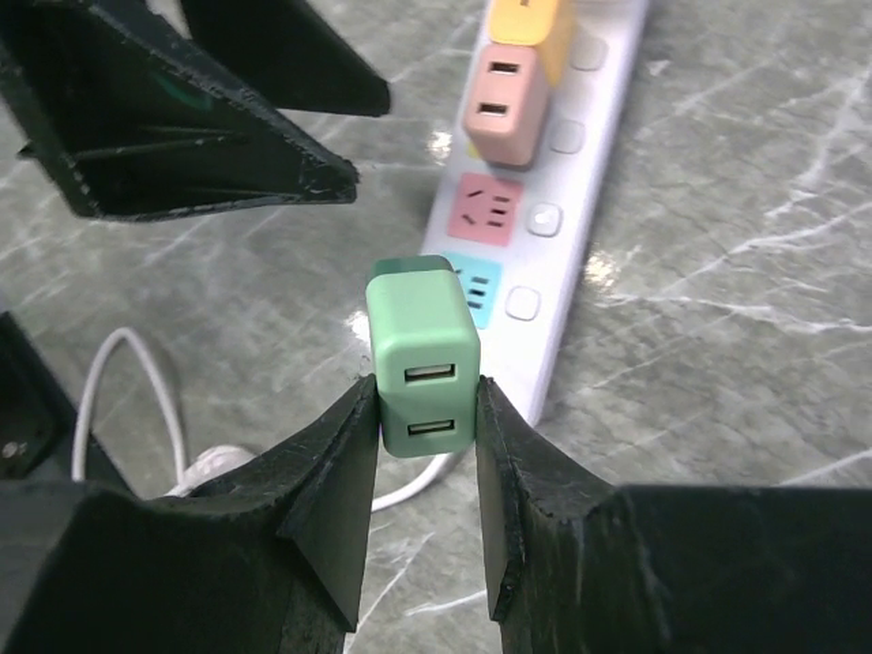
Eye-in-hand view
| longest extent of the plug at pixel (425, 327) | 5.5 centimeters |
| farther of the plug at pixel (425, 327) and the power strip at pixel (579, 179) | the power strip |
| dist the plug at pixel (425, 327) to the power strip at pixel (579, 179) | 16.0 centimeters |
